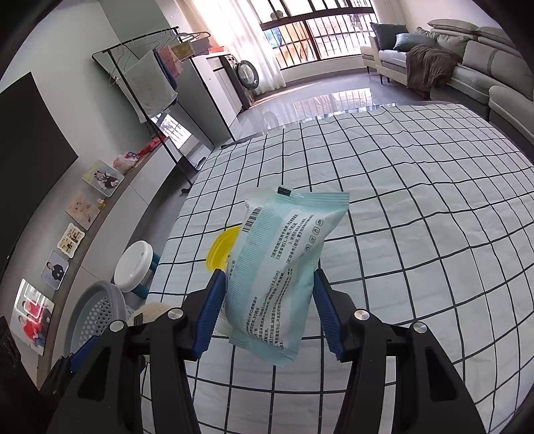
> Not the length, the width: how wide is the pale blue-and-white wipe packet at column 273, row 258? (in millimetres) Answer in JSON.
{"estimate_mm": 48}
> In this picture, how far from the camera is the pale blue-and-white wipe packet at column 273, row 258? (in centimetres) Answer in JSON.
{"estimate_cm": 10.4}
